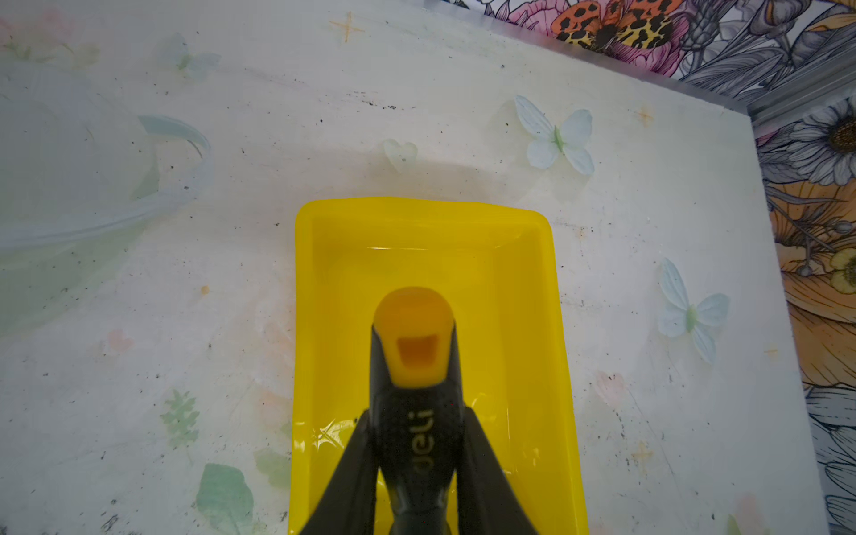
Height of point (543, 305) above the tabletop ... 3 inches.
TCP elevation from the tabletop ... 6 inches.
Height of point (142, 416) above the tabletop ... 0 inches.
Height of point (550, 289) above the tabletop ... 3 inches.
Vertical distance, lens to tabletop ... 10 inches.
